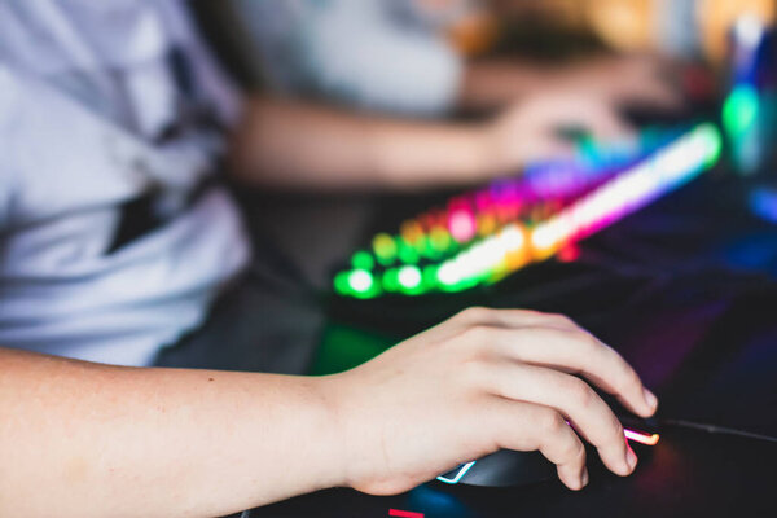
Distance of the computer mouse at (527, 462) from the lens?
The computer mouse at (527, 462) sits about 54.6 centimeters away.

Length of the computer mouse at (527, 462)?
Around 11.5 centimeters long.

